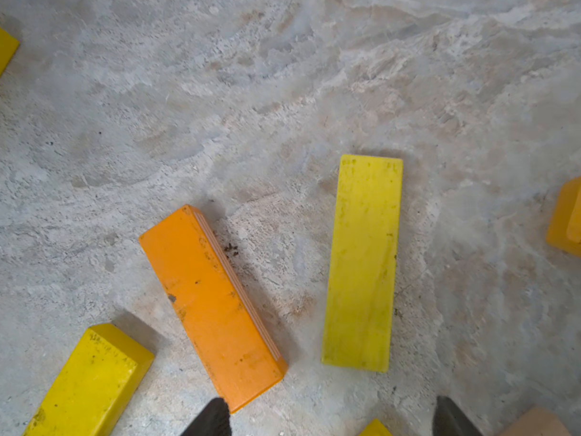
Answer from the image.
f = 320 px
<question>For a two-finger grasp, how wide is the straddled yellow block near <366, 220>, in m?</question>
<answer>0.029</answer>
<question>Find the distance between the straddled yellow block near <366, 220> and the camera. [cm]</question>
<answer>14.9</answer>
